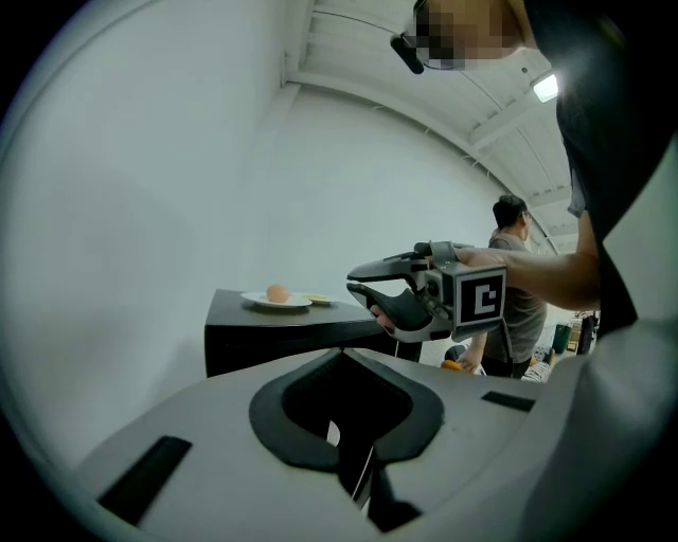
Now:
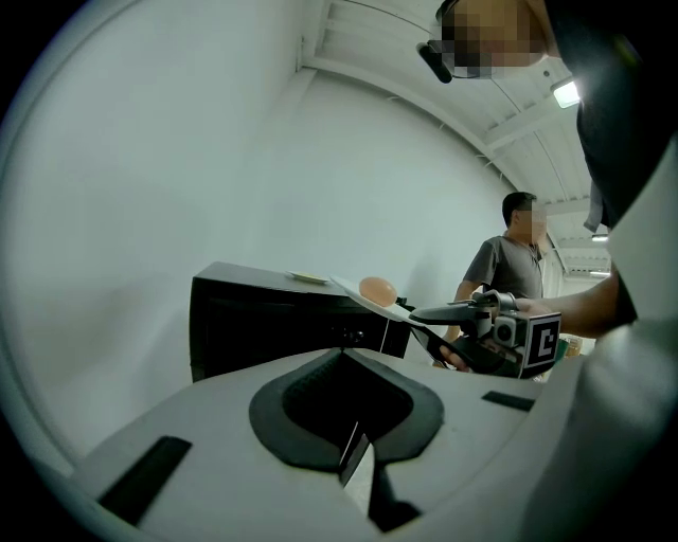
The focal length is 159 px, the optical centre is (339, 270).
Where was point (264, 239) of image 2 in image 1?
[259, 259]
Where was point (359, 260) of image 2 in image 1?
hidden
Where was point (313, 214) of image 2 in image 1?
[308, 230]
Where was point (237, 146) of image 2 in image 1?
[227, 164]
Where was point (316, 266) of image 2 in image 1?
[315, 283]
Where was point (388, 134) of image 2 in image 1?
[377, 146]
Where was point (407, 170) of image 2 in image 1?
[399, 180]
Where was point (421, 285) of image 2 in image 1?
hidden
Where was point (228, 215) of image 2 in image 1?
[220, 235]
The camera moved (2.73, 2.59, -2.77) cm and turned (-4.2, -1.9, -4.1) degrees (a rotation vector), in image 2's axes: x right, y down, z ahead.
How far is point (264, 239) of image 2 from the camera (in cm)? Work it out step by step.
Same point in image 1: (259, 259)
Lens distortion: small
Corrected for the turn = (259, 259) rotated by (4.2, 1.9, 4.1) degrees = (266, 242)
Parallax in y = 242 - 239 = 3 px, too small to triangulate
Depth ~ 89.0 cm
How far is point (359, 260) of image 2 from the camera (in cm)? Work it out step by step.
Same point in image 1: hidden, so can't triangulate
Depth ~ 105.0 cm
